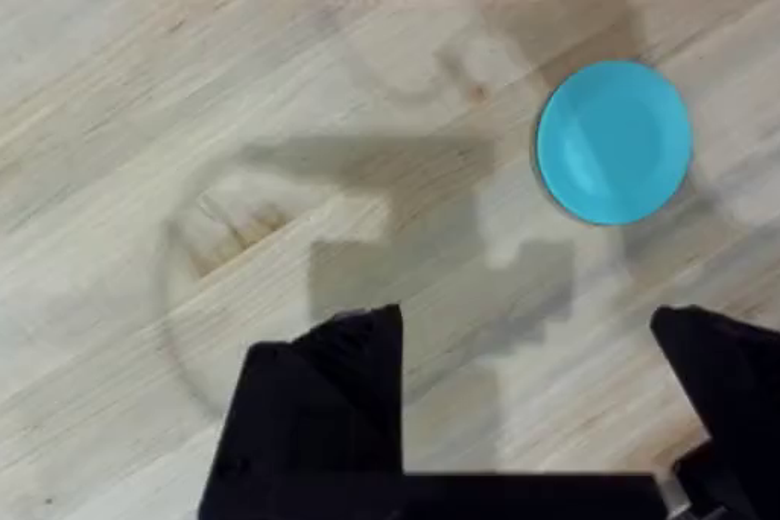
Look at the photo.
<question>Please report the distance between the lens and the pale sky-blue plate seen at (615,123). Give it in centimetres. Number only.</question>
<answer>39.6</answer>
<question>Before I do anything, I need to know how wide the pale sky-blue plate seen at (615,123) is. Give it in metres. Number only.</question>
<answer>0.115</answer>
